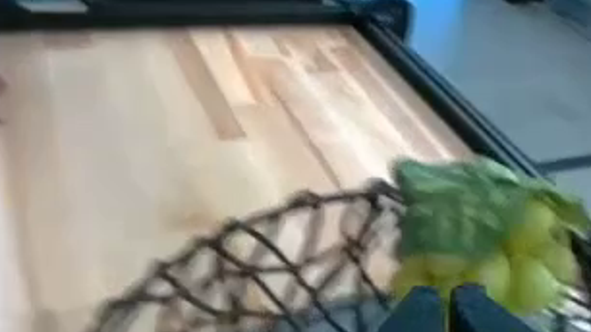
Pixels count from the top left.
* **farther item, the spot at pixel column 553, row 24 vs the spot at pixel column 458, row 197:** the spot at pixel column 553, row 24
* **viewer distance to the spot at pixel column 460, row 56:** 262.0 centimeters
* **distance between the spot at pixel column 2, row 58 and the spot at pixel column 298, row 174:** 27.6 centimeters
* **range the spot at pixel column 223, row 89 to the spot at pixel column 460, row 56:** 221.7 centimeters
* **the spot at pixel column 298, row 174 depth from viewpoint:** 48.3 centimeters
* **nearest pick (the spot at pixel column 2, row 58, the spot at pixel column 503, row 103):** the spot at pixel column 2, row 58
